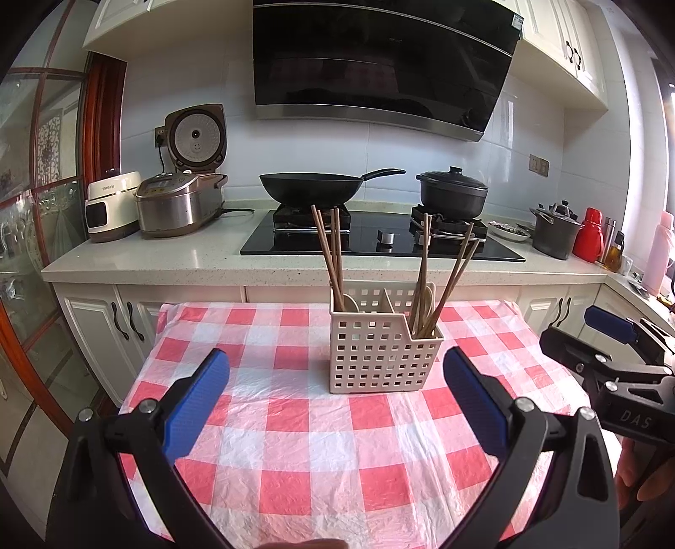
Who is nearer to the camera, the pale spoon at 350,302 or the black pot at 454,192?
pale spoon
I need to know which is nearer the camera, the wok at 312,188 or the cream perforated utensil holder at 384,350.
cream perforated utensil holder
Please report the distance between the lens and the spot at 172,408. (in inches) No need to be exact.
3
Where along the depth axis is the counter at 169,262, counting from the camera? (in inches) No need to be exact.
20
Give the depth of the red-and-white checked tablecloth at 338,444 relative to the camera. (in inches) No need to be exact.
11
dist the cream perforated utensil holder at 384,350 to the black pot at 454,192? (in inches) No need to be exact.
23
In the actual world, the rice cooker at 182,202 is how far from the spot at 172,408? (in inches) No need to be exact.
29
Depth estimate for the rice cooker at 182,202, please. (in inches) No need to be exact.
25
